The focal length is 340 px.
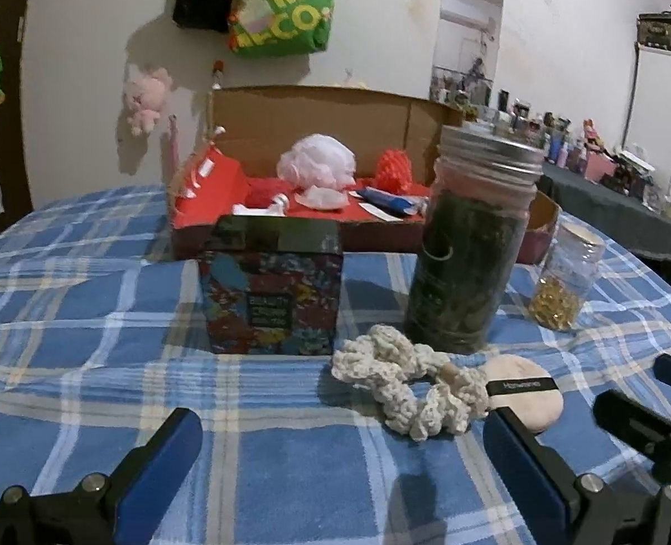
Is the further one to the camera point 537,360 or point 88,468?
point 537,360

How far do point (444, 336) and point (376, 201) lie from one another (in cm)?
24.3

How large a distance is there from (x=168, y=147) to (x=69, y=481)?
4.415 feet

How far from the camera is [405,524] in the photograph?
104mm

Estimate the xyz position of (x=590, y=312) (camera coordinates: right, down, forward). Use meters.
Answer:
(0.235, 0.030, 0.251)

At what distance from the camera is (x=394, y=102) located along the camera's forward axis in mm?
461

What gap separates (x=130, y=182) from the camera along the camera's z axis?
3.956 ft

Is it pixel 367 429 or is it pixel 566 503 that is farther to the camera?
pixel 367 429

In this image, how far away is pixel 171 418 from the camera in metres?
0.092

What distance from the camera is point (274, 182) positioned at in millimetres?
354

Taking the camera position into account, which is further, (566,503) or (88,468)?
(88,468)

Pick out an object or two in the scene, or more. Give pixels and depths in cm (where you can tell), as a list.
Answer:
- patterned box [274,288]: 16.0 cm
- white mesh pouf [319,162]
- table [62,282]: 22.0 cm
- round pink powder puff [528,399]: 15.1 cm
- cream knitted scrunchie [411,389]
- open cardboard box [319,115]: 45.3 cm

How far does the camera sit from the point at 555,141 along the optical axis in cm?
120.8

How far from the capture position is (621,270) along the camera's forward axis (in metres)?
0.357

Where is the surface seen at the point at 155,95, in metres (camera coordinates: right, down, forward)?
(-0.639, -0.655, 0.991)

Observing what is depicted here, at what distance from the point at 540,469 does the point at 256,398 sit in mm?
128

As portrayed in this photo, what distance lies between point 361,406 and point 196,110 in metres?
1.310

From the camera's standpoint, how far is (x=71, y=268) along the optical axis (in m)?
0.231
